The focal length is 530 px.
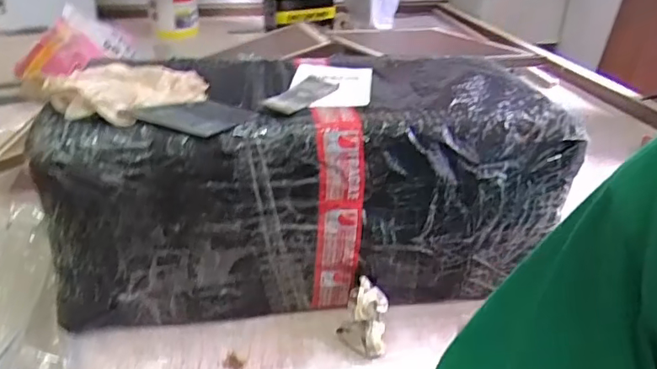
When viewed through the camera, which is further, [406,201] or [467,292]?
[467,292]

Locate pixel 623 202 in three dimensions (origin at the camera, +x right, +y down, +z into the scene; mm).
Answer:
(131, 8, 237)

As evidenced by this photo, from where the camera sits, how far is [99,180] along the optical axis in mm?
525

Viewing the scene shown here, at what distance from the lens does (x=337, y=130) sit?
56.6 centimetres

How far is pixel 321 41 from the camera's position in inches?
36.90

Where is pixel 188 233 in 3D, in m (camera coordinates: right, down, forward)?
(-0.148, 0.052, 0.563)

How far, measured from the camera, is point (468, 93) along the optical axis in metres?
0.640

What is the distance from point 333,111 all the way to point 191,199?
0.608ft

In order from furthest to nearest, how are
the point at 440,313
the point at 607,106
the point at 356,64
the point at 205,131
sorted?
the point at 607,106, the point at 356,64, the point at 440,313, the point at 205,131

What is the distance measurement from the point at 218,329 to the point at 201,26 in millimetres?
1582

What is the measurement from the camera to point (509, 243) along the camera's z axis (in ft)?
2.035

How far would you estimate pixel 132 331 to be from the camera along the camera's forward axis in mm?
631

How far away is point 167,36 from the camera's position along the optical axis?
6.333 feet

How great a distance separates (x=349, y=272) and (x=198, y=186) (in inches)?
7.97

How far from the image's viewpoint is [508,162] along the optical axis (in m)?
0.580

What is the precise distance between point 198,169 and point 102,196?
97 millimetres

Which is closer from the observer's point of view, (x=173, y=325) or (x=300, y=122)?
(x=300, y=122)

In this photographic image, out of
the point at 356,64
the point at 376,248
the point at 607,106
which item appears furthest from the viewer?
the point at 607,106

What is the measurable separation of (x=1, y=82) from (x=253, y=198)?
1160 mm

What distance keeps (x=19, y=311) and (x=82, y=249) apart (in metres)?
0.188

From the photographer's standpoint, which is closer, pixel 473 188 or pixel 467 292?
pixel 473 188

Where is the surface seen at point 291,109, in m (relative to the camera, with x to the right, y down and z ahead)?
(-0.041, -0.084, 0.602)

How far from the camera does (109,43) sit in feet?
4.412
